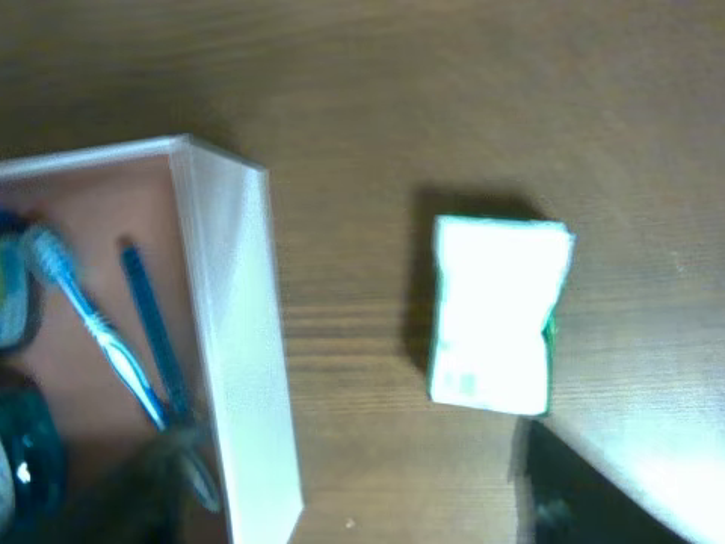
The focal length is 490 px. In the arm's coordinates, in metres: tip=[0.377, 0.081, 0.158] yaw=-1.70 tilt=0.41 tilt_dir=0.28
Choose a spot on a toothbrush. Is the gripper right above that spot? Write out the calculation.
Toothbrush: at (47, 257)
Where the gripper would land: (387, 319)
Offset right in the picture ~ -0.186 m
Offset up in the picture ~ 0.031 m
Picture right, in the arm's axes = (cos(yaw), sin(yaw)) = (cos(-1.70), sin(-1.70)) = (-0.129, -0.992)
Picture up, in the arm's axes = (-sin(yaw), cos(yaw)) = (0.992, -0.129)
Move = offset right * picture right + offset up * picture up = -0.186 * (-0.129, -0.992) + 0.031 * (0.992, -0.129) = (0.055, 0.181) m
Target = tip + move = (0.377, 0.081) + (0.055, 0.181) = (0.432, 0.262) m
Length of the move = sqrt(0.055**2 + 0.181**2) = 0.189 m
Lined up (within 0.02 m)? 0.189 >= 0.02, so no
